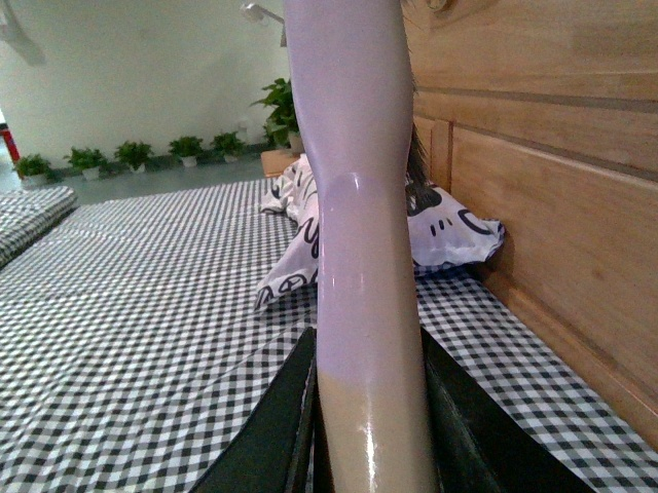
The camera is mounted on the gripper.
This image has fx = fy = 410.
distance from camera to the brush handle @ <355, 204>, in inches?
4.0 inches.
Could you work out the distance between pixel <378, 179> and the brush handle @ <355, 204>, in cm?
1.0 centimetres.
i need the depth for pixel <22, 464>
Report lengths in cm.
44.9 centimetres.
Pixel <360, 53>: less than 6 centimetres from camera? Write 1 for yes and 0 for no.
0
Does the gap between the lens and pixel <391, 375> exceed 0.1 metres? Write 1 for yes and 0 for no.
0
